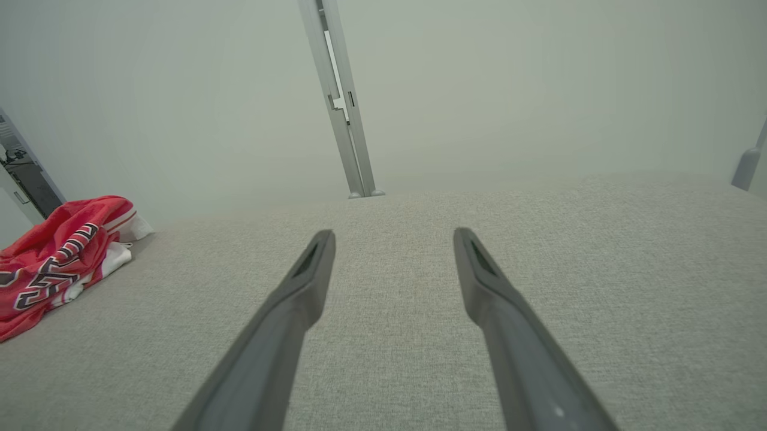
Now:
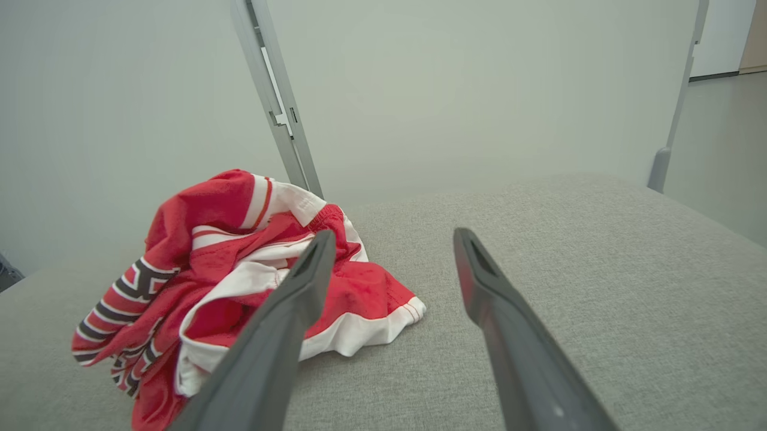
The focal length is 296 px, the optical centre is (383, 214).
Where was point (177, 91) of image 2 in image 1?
[243, 74]
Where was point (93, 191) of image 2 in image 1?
[163, 167]
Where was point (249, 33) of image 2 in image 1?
[314, 16]
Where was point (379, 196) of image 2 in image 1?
[430, 185]
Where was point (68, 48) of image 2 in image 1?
[145, 31]
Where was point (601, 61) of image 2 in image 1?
[690, 48]
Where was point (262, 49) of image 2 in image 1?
[326, 32]
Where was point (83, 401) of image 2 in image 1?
[166, 359]
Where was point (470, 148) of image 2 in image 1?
[532, 138]
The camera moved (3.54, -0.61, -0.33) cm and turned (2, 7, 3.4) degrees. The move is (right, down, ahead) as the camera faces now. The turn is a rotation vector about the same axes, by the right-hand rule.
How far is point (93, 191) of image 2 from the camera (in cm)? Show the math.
Match in image 1: (163, 167)
Lens distortion: too large to triangulate
Depth ≈ 77.3 cm
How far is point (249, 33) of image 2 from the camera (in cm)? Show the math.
Match in image 1: (314, 16)
Lens distortion: small
Corrected for the turn = (314, 16) rotated by (-2, -7, -3.4) degrees = (265, 29)
Shift in x = 265 − 249 = 16 px
Pixels from centre = 265 − 383 = -118 px
Depth = (focal length × move right − pixels from centre × move ahead) ÷ shift = (296 × 3.54 − (-118) × (-0.33)) ÷ 16 = (1047.84 − 38.94) ÷ 16 = 1008.9 ÷ 16 = 63.1 cm
